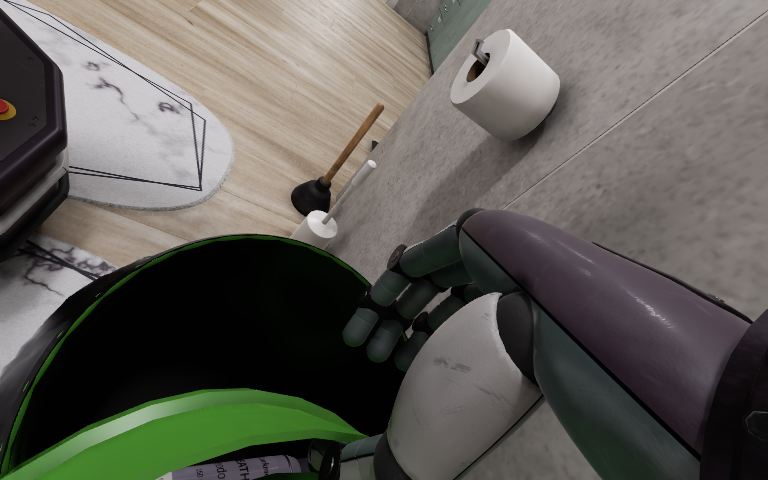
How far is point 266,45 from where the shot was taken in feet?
5.067

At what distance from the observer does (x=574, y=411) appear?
0.199 ft

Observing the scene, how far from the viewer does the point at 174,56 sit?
3.803 ft

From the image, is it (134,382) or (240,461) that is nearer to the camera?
(240,461)

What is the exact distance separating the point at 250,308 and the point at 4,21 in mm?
713

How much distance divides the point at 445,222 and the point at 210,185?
0.706 meters

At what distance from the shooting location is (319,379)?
39.1cm

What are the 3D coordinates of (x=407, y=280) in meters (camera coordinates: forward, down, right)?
(0.179, 0.021, 0.012)

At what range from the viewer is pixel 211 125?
1079 millimetres

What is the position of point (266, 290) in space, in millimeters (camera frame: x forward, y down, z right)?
(339, 50, -116)

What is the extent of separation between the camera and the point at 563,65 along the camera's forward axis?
0.494 meters

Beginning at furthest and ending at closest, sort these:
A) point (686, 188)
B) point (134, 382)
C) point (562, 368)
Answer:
point (134, 382), point (686, 188), point (562, 368)

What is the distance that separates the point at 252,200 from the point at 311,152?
15.02 inches

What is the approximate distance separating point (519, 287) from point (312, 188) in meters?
1.046

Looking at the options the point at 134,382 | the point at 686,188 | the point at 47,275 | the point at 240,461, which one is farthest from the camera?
the point at 47,275

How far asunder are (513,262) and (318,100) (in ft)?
5.337

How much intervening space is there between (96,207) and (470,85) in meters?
0.819

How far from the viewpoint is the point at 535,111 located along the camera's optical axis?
0.442m

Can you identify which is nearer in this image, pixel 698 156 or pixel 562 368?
pixel 562 368

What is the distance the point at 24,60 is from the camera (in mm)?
570

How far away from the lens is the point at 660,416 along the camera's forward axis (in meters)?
0.049

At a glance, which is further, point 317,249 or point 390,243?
point 390,243

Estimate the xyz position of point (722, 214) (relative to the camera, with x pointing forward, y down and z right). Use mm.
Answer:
(267, -20, 264)
